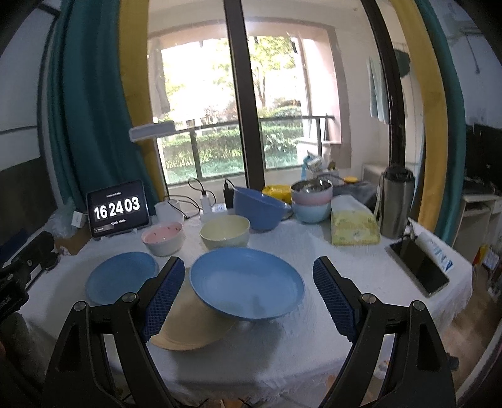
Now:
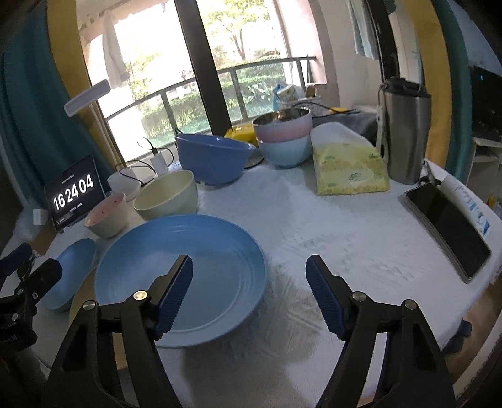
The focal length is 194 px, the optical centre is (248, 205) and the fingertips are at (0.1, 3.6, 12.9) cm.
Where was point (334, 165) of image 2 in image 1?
[344, 225]
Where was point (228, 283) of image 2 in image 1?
[280, 294]
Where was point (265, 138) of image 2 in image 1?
[299, 201]
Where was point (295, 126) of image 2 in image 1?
[321, 195]
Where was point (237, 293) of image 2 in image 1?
[286, 300]
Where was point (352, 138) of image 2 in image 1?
[358, 208]
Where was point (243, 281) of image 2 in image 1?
[291, 294]
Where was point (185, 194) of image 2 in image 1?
[245, 234]
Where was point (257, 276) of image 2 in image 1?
[298, 292]
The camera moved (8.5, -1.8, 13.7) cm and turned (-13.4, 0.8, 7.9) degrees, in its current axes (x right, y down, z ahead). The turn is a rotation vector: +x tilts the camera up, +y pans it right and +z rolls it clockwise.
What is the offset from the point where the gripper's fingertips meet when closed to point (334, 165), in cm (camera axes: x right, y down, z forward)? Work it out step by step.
Match in image 1: (344, 225)
Lens distortion: small
Without the rotation = (344, 225) rotated by (13.4, -0.8, -7.9) degrees = (340, 166)
Shift in x = 340 − 334 = 6 px, too small to triangulate
Depth by eye ≈ 26.0 cm
Right of the camera ≈ 12.6 cm
Down from the camera ≈ -5.8 cm
From the fingertips = (right, down, depth) − fingertips = (12.6, -5.8, 26.0) − (0.1, 3.6, 12.9) = (12.5, -9.4, 13.1) cm
If I closed now, would that point be between the fingertips? no
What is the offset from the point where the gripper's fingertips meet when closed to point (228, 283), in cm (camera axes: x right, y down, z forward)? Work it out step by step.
Match in image 1: (280, 294)
Lens distortion: too large to triangulate
Depth by eye ≈ 19.2 cm
Right of the camera ≈ -2.1 cm
Down from the camera ≈ 8.3 cm
From the fingertips = (right, down, depth) − fingertips = (-2.1, 8.3, 19.2) − (0.1, 3.6, 12.9) = (-2.2, 4.7, 6.3) cm
If I closed now, would that point be between the fingertips? no
